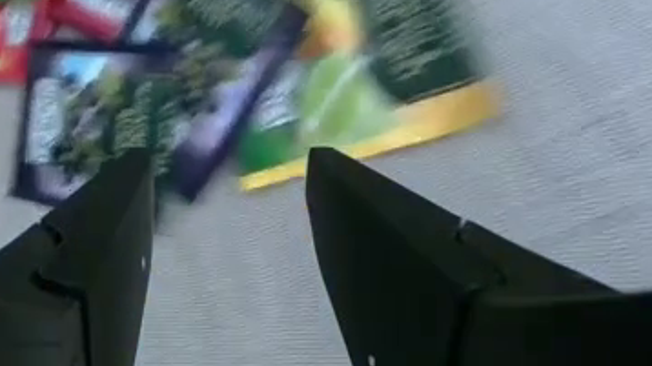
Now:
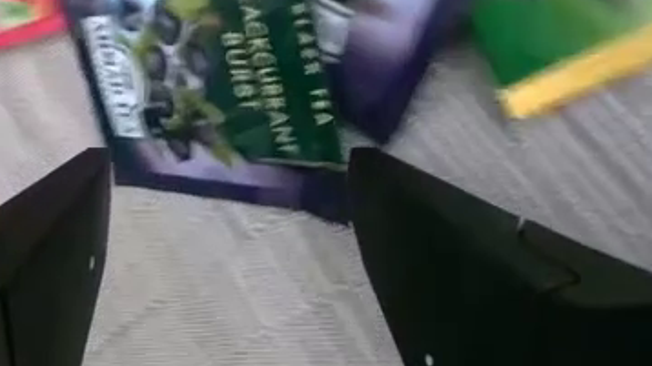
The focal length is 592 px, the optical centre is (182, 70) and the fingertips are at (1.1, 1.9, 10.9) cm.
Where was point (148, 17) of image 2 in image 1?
[81, 89]
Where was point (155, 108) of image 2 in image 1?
[63, 144]
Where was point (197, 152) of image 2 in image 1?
[76, 180]
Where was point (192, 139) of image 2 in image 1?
[75, 171]
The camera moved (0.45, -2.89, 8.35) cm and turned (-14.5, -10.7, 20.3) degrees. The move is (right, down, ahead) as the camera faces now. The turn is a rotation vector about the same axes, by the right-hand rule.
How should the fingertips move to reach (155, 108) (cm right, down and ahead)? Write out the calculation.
In image 1: (63, 144)
Lens distortion: small
Without the rotation = (63, 144) rotated by (14.5, 10.7, -20.3) degrees = (180, 13)
Parallax in y = 13 - 108 = -95 px
Pixels from centre = 13 - 70 = -57 px
Depth = (focal length * move down - pixels from centre * move ahead) / parallax = (592 * (-2.89) - (-57) * 8.35) / (-95) = (-1710.88 - (-475.95)) / (-95) = -1234.93 / (-95) = 13.0 cm
Right of the camera = (x - centre x) * depth / focal length = (155 - 182) * 13.0 / 592 = -0.6 cm
Down from the camera = (y - centre y) * depth / focal length = (108 - 70) * 13.0 / 592 = 0.8 cm
Offset = (right, down, depth) - fingertips = (-0.6, 0.8, 13.0) - (1.1, 1.9, 10.9) = (-1.7, -1.1, 2.1) cm
Is that point where the fingertips would close? no
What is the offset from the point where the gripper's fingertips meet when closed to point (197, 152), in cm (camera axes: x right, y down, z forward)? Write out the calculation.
In image 1: (76, 180)
Lens distortion: small
Without the rotation = (76, 180) rotated by (14.5, 10.7, -20.3) degrees = (204, 41)
Parallax in y = 41 - 152 = -111 px
Pixels from centre = 41 - 70 = -29 px
Depth = (focal length * move down - pixels from centre * move ahead) / parallax = (592 * (-2.89) - (-29) * 8.35) / (-111) = (-1710.88 - (-242.15)) / (-111) = -1468.73 / (-111) = 13.2 cm
Right of the camera = (x - centre x) * depth / focal length = (197 - 182) * 13.2 / 592 = 0.3 cm
Down from the camera = (y - centre y) * depth / focal length = (152 - 70) * 13.2 / 592 = 1.8 cm
Offset = (right, down, depth) - fingertips = (0.3, 1.8, 13.2) - (1.1, 1.9, 10.9) = (-0.8, -0.1, 2.3) cm
Is that point where the fingertips would close? no
